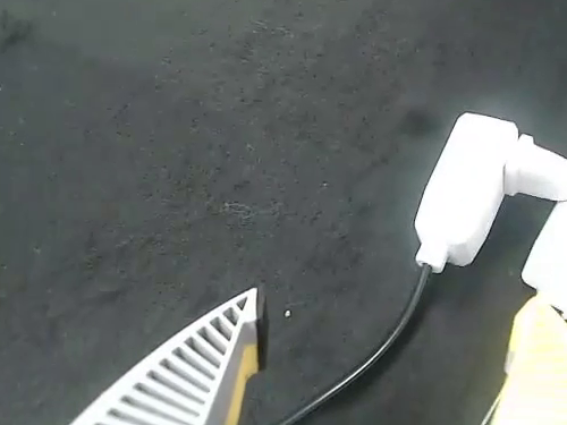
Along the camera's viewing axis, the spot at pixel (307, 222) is twenty-one centimetres out.
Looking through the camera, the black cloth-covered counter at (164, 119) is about twenty-five centimetres away.
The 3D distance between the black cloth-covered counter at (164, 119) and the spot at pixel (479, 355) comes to eighteen centimetres.
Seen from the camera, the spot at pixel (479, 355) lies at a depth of seventeen centimetres.
